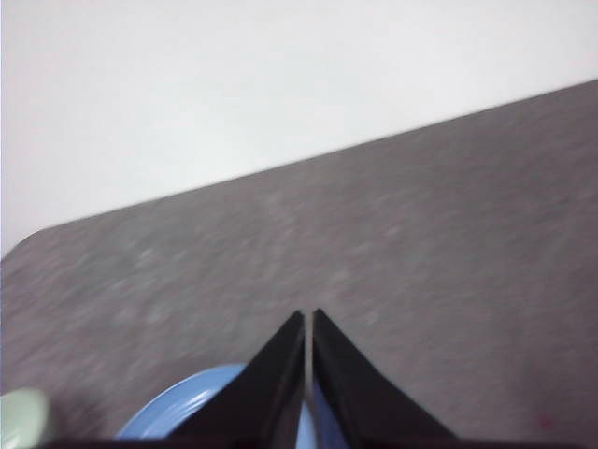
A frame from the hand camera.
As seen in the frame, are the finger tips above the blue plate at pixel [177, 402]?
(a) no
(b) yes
b
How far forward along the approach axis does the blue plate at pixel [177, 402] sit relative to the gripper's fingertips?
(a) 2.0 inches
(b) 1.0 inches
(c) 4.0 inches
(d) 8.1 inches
d
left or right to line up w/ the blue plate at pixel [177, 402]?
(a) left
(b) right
a
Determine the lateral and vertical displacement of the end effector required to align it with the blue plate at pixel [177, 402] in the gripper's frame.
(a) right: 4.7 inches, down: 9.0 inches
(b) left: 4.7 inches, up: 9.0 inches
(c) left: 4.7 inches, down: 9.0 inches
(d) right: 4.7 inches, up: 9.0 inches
c
